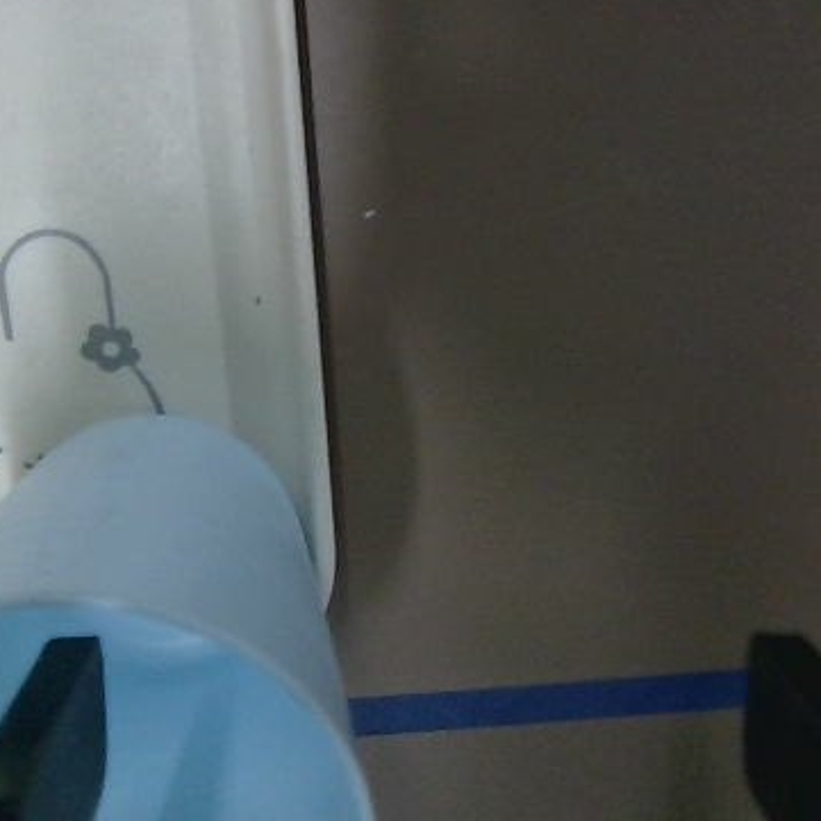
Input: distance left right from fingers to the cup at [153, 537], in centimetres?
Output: Left 4.0 cm.
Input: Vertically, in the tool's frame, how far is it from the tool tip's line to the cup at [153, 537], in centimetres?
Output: Up 2.3 cm.
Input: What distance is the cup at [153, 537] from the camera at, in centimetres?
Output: About 14.7 cm.
